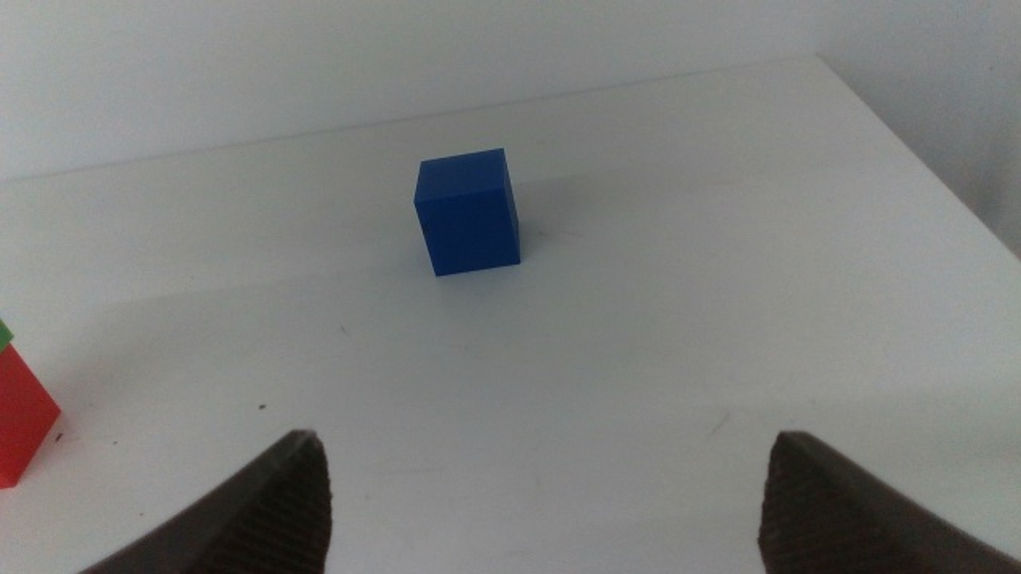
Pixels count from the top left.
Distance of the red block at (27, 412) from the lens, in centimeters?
It's roughly 35.4 centimeters from the lens.
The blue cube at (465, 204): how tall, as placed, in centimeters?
It stands 5.1 centimeters high.
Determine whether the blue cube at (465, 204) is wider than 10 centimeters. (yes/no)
No.
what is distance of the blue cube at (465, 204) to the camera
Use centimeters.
39.6 centimeters from the camera.
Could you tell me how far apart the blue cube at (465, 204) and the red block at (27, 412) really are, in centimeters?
About 24.0 centimeters, straight-line.
